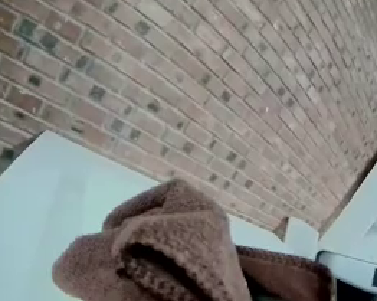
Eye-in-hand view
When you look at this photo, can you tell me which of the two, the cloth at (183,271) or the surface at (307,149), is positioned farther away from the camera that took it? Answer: The surface at (307,149) is the farther one.
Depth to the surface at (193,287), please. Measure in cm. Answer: Its depth is about 6.6 cm.
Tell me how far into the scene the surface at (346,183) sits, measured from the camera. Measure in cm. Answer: 134.3 cm, roughly.
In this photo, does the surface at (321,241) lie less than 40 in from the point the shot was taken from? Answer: No
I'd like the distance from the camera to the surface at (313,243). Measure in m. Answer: About 1.275 m.
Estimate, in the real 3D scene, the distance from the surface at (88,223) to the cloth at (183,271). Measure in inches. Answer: That's roughly 14.9 in.
